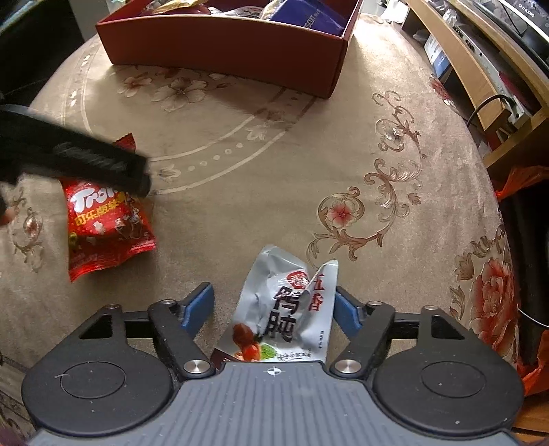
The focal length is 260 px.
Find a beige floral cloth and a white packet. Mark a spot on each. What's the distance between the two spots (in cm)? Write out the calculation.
Beige floral cloth: at (372, 177), depth ~ 18.6 cm
White packet: at (283, 315), depth ~ 12.5 cm
Difference across the image ~ 11.1 cm
Depth difference = 18.6 - 12.5 = 6.1 cm
Total distance = sqrt(difference across the image**2 + depth difference**2) = sqrt(11.1**2 + 6.1**2) = 12.7 cm
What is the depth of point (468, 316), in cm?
15.5
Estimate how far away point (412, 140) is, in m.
0.202
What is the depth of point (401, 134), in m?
0.203
